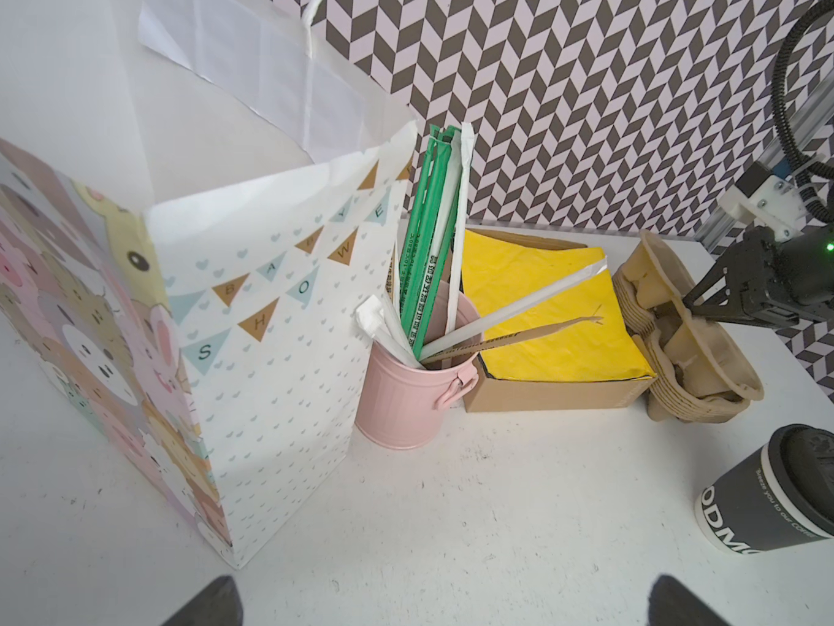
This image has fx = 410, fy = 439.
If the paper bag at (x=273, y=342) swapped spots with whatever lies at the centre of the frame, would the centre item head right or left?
Left
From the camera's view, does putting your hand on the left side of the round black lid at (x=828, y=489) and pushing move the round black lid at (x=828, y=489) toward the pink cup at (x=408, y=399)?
No
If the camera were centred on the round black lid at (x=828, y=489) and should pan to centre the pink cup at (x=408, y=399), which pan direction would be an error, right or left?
Right
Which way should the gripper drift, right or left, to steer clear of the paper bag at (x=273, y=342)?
Right
